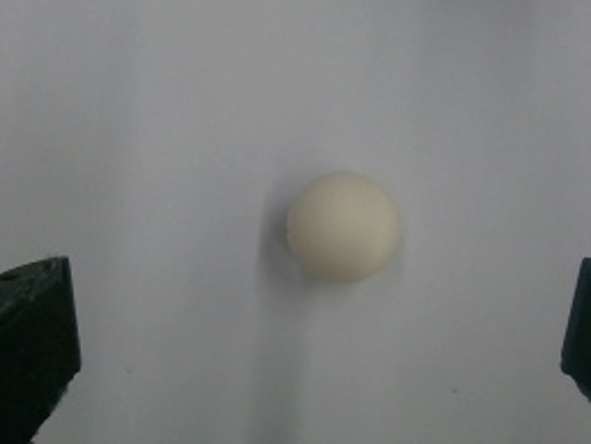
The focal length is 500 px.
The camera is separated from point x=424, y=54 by 0.22 meters.
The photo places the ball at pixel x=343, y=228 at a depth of 0.17 meters.
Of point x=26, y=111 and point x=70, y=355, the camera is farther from point x=26, y=111.
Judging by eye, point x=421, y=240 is 0.21 meters from the camera.
